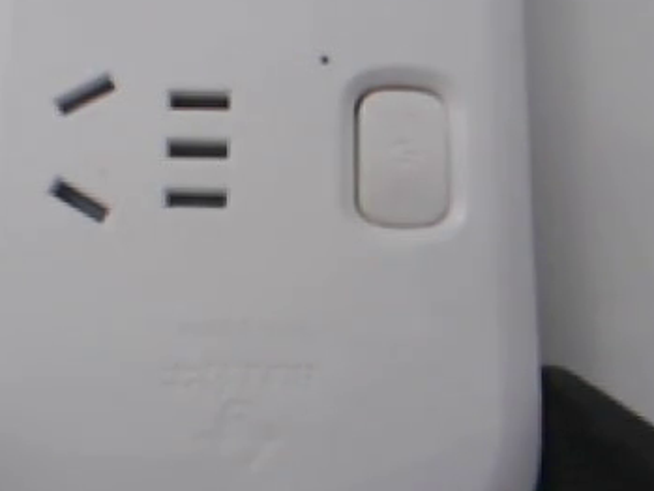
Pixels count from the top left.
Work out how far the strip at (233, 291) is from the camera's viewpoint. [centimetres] 10.6
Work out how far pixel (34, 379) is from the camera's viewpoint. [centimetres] 10.2
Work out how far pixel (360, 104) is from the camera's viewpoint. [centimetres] 11.4
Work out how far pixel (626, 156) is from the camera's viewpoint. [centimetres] 14.7
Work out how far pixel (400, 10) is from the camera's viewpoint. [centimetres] 11.6
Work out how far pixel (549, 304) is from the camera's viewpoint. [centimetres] 14.2
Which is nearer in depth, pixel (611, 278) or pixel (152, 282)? pixel (152, 282)
